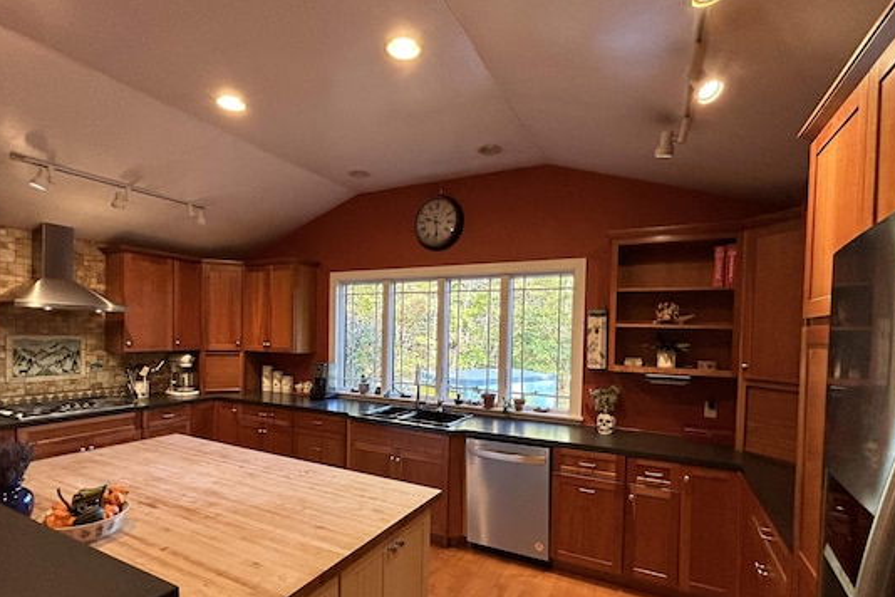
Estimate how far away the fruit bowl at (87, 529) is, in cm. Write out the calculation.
Opposite edges: (58, 531), (128, 505)
True span ~ 23.6 cm
Apparent span = sqrt((128 - 58)**2 + (531 - 505)**2) = 75 px
Focal length ~ 460 px
Distance = focal length * true span / apparent span = 460 * 23.6 / 75 = 144.7 cm
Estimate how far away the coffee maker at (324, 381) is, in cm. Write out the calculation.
Opposite edges: (322, 362), (322, 399)
True span ~ 38.7 cm
Apparent span = 399 - 362 = 37 px
Distance = focal length * true span / apparent span = 460 * 38.7 / 37 = 481.1 cm
